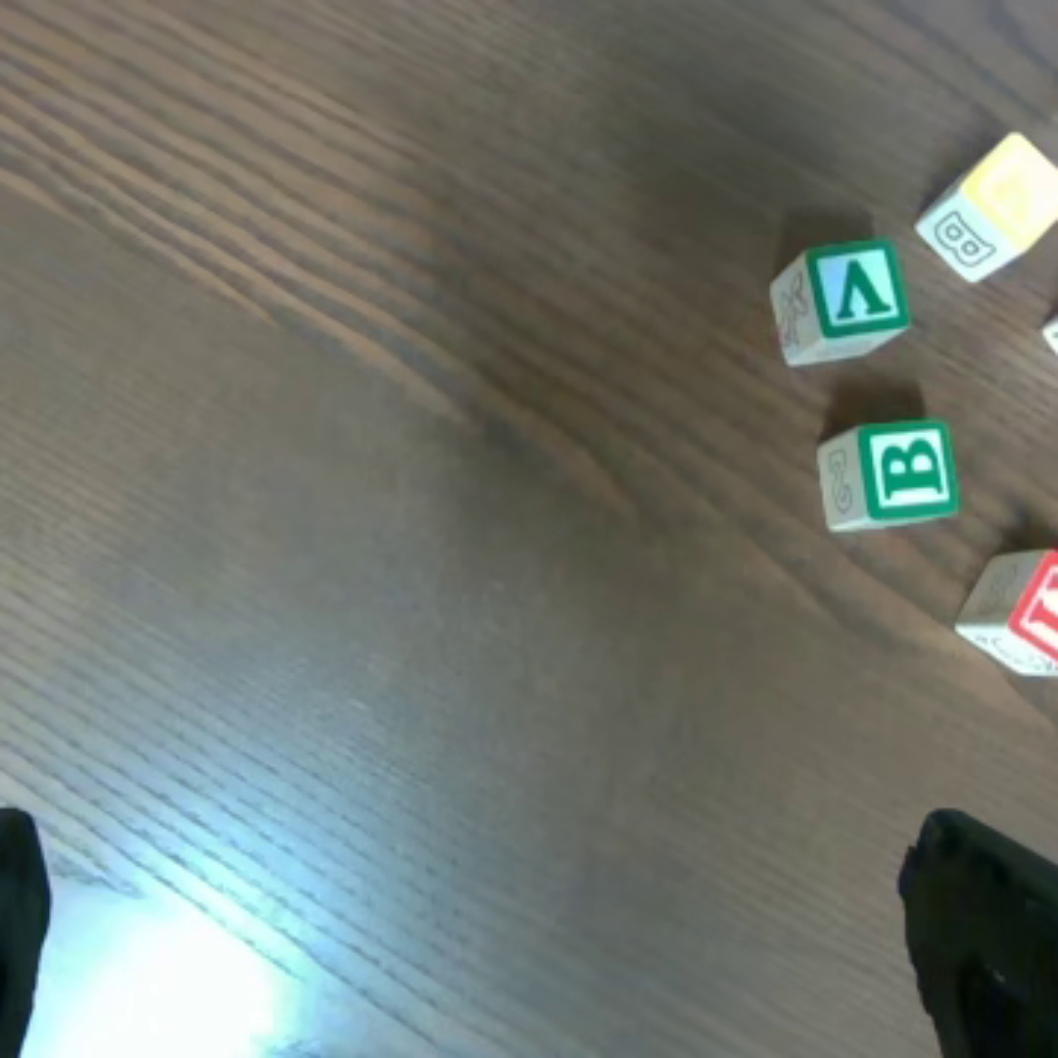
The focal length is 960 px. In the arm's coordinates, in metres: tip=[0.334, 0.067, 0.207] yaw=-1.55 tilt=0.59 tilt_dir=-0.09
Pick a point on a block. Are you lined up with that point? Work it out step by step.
Block: at (1006, 201)
Where the gripper would land: (411, 723)
Error right in the image: about 0.189 m
Error up in the image: about 0.169 m
Image right, in the arm's axes = (cos(yaw), sin(yaw)) = (cos(-1.55), sin(-1.55)) = (0.021, -1.000)
Image up, in the arm's axes = (-sin(yaw), cos(yaw)) = (1.000, 0.021)
Move = error right * image right + error up * image up = 0.189 * (0.021, -1.000) + 0.169 * (1.000, 0.021) = (0.173, -0.185) m
Goal = tip + move = (0.334, 0.067) + (0.173, -0.185) = (0.507, -0.118) m
Length of the move = sqrt(0.173^2 + (-0.185)^2) = 0.253 m
Lined up (within 0.02 m)? 0.253 >= 0.02, so no
